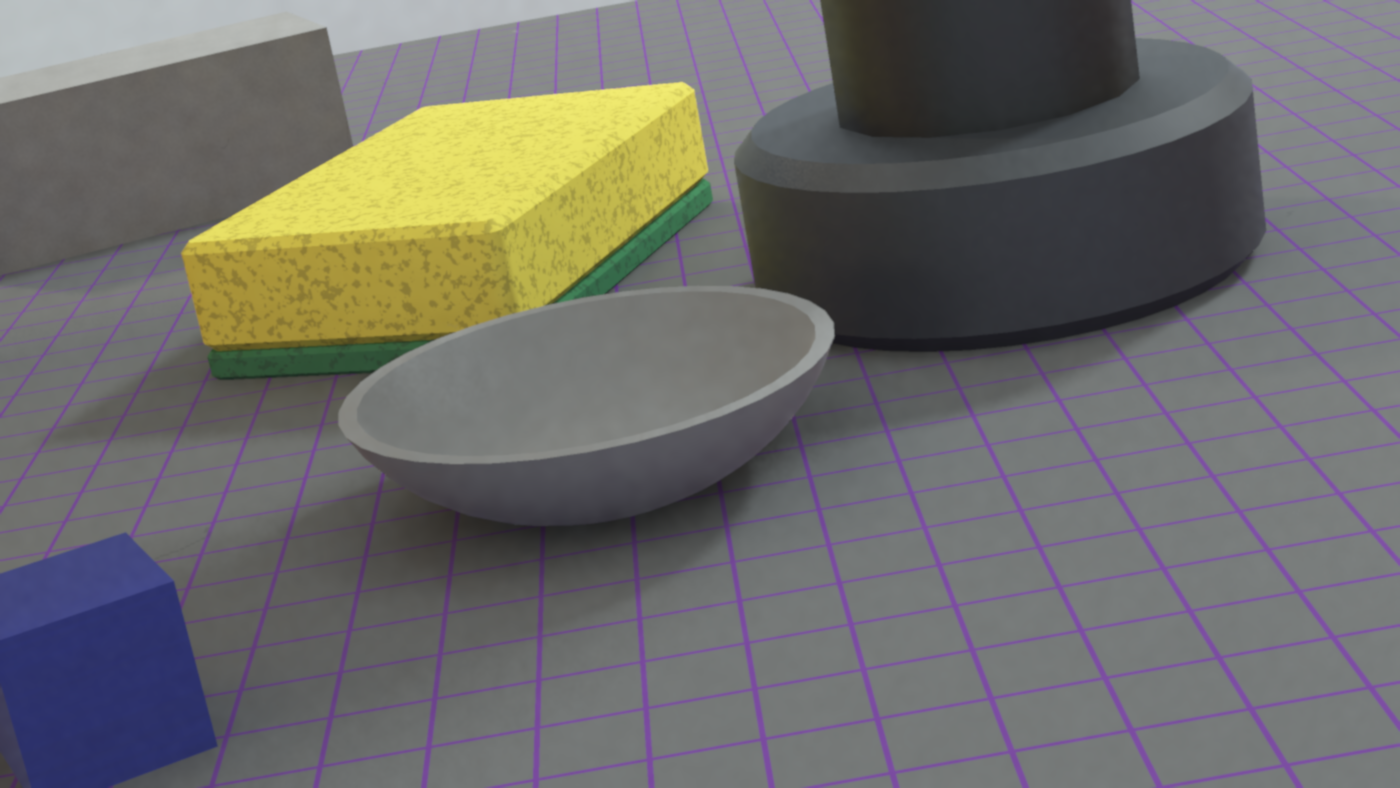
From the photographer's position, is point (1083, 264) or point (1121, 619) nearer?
point (1121, 619)

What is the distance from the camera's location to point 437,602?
0.349 metres

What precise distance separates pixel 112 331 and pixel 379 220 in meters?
0.101

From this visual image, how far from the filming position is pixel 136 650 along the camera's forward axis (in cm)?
30.7

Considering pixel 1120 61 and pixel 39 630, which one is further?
pixel 1120 61

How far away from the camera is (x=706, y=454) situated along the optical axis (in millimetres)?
350

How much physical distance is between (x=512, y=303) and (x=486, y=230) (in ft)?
0.050

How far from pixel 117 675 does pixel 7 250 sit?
12.62 inches

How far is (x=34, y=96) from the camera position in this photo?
59.5cm

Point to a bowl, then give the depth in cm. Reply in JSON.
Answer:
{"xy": [591, 399], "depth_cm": 40.8}

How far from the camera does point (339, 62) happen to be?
82.6cm

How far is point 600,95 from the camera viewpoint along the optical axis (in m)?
0.540

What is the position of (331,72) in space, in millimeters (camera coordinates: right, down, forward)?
(-98, -85, 623)

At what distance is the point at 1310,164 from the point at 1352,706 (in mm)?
240

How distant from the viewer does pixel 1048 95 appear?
41.8 cm

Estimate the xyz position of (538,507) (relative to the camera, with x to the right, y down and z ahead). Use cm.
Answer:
(-2.4, 1.7, 35.2)

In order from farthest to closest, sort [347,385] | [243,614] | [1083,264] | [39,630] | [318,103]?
[318,103], [347,385], [1083,264], [243,614], [39,630]

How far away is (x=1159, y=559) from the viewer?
0.320 metres
